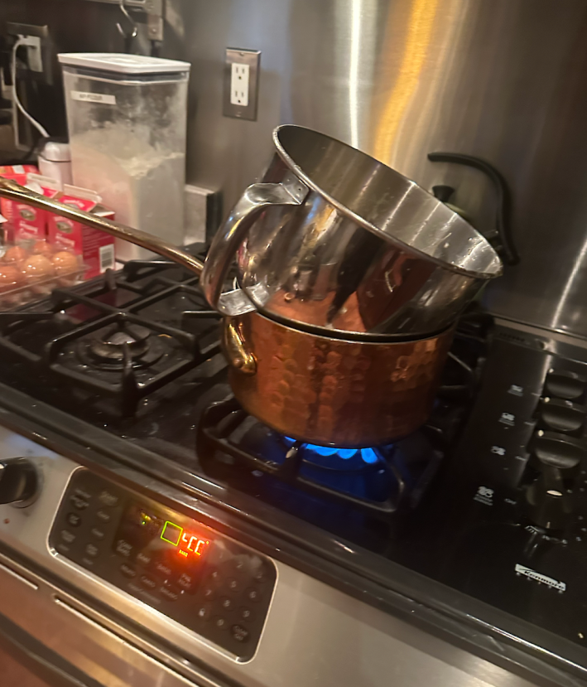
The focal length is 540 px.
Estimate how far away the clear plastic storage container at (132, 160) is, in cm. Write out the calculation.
Opposite edges: (126, 53), (126, 225)
Physical size: about 30.2 cm
Size in pixels = 225 - 53 = 172 px
Distance from the camera = focal length * physical size / size in pixels = 540 * 30.2 / 172 = 94.8 cm
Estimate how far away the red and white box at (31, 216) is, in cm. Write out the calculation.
Opposite edges: (37, 174), (17, 240)
Physical size: about 12.2 cm
Size in pixels = sqrt((37 - 17)^2 + (240 - 174)^2) = 69 px
Distance from the camera = focal length * physical size / size in pixels = 540 * 12.2 / 69 = 95.5 cm
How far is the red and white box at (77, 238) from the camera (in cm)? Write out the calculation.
Opposite edges: (84, 188), (84, 279)
Physical size: about 15.5 cm
Size in pixels = 279 - 188 = 91 px
Distance from the camera = focal length * physical size / size in pixels = 540 * 15.5 / 91 = 92.0 cm
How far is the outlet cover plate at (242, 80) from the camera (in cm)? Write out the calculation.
Opposite edges: (243, 48), (239, 118)
Physical size: about 12.5 cm
Size in pixels = sqrt((243 - 239)^2 + (118 - 48)^2) = 70 px
Distance from the camera = focal length * physical size / size in pixels = 540 * 12.5 / 70 = 96.4 cm
